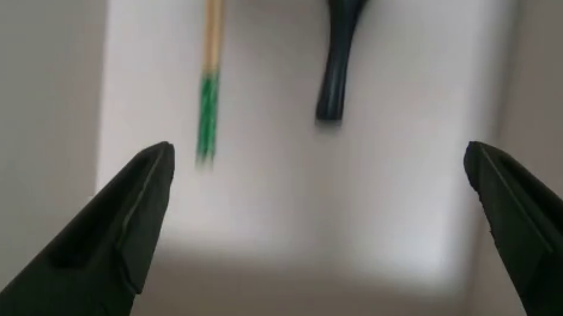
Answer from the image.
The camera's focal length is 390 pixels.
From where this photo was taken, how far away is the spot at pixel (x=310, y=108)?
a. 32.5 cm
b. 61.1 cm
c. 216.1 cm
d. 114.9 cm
a

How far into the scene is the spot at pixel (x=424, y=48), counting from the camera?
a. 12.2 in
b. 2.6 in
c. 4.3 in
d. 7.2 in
a

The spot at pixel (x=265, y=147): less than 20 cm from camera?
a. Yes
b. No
b

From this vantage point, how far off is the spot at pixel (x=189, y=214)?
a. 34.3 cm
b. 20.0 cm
a

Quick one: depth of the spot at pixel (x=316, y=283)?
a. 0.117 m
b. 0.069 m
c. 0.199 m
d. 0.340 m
d

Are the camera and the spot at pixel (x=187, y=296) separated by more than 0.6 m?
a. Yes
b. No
b

